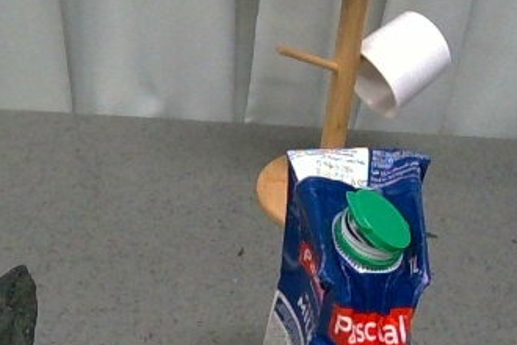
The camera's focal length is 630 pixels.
Does the cup near (403,55) surpass 12 cm in width? Answer yes or no. no
Report the longest visible dimension of the cup near (403,55). [cm] Tell me briefly. Estimated 8.8 cm.
what depth is the cup near (403,55) at
[cm] Tell me briefly. 51.5 cm.
